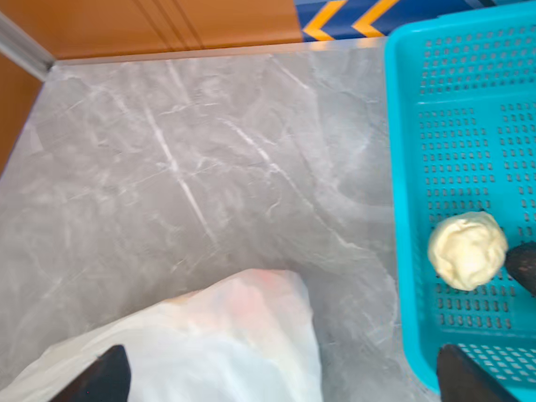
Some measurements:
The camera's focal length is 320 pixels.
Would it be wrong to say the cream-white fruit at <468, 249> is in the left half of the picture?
Yes.
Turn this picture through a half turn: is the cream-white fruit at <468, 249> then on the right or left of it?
Left.
